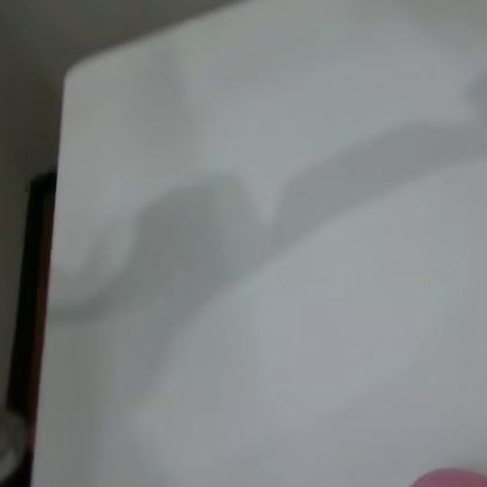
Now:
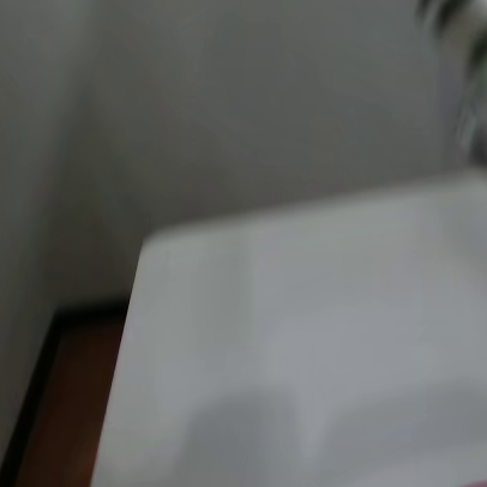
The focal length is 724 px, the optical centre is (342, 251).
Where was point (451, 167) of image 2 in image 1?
out of view
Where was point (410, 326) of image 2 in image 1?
[360, 47]
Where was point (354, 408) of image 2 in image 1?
[308, 142]
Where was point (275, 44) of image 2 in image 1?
out of view
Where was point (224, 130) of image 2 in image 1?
out of view
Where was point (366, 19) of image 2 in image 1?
out of view
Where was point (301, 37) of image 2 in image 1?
out of view
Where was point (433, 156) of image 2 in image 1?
out of view
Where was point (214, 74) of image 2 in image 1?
out of view
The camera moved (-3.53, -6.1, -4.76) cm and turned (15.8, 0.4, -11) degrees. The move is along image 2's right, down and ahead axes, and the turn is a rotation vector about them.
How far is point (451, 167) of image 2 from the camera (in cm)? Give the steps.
Match in image 1: out of view, so can't triangulate
Depth by eye ≈ 101.9 cm
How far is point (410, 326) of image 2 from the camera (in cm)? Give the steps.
Match in image 1: (360, 47)
Lens distortion: small
Without the rotation = (360, 47) rotated by (-15.8, -0.4, 11) degrees = (373, 257)
Shift in y = 257 − 326 = -69 px
Pixels from centre = 257 − 251 = 6 px
Depth = (focal length × move down − pixels from centre × move ahead) / shift = (724 × (-6.1) − 6 × (-4.76)) / (-69) = (-4416.4 − (-28.56)) / (-69) = -4387.84 / (-69) = 63.6 cm
